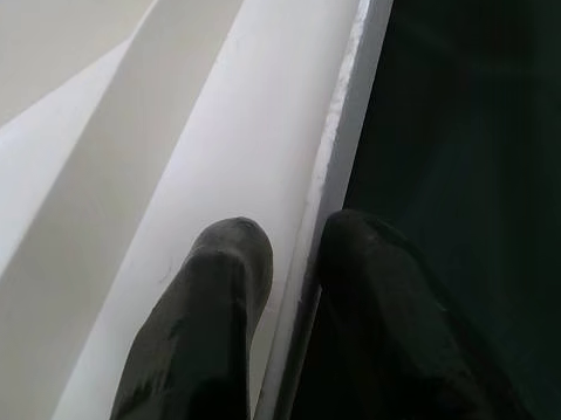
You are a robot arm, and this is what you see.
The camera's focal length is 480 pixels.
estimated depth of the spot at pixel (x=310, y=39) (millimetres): 172
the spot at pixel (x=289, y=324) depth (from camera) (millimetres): 81
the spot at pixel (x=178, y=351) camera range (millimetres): 61
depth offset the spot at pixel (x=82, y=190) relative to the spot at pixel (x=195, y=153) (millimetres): -29
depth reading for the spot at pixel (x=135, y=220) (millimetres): 142
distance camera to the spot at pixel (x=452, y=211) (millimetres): 126
